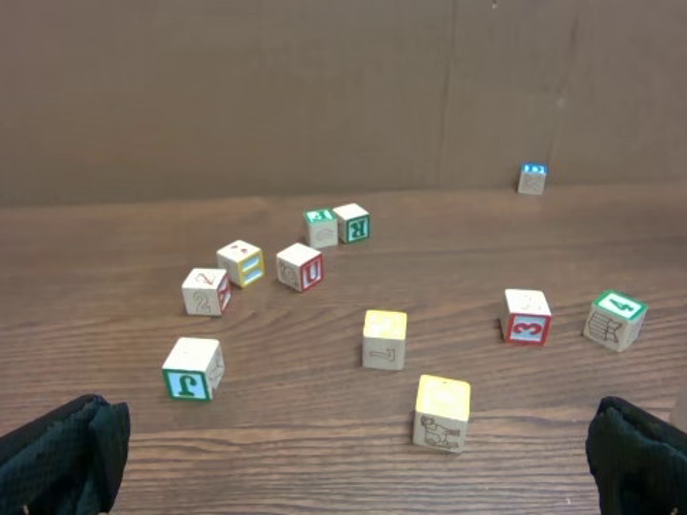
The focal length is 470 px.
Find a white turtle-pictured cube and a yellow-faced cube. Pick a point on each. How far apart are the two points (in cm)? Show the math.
White turtle-pictured cube: at (206, 286), depth ≈ 38.2 cm
Yellow-faced cube: at (385, 322), depth ≈ 33.6 cm
Difference in the image plane ≈ 14.4 cm
Depth difference = 38.2 - 33.6 = 4.6 cm
Distance = sqrt(difference in the image plane^2 + depth difference^2) = sqrt(14.4^2 + 4.6^2) = 15.1 cm
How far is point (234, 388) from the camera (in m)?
0.325
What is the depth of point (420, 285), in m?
0.432
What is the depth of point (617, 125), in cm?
59.5
